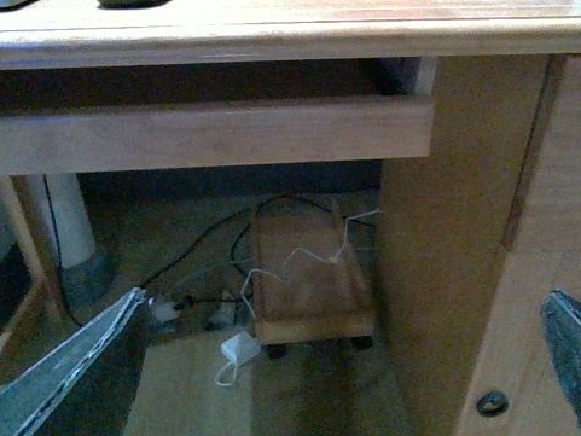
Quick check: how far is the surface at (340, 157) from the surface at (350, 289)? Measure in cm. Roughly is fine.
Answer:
77
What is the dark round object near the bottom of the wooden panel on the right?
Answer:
A dark round lock or knob
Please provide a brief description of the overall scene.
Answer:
The photograph shows the dim space beneath a wooden desk, with a wooden panel to the right. A low wooden stand on casters rests on the floor, surrounded by dark and white cables. Parts of a gripper are visible at the lower left and right edges.
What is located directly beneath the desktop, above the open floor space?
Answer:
A horizontal wooden drawer or tray is located directly beneath the desktop.
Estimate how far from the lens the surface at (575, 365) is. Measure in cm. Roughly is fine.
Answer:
9
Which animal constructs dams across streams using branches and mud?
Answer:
The beaver constructs dams across streams using branches and mud.
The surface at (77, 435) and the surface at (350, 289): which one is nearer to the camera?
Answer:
surface at (77, 435)
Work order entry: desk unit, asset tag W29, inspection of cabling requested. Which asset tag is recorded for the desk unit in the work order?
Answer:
The recorded asset tag is W29.
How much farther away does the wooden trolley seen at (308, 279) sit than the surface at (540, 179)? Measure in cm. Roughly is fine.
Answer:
71
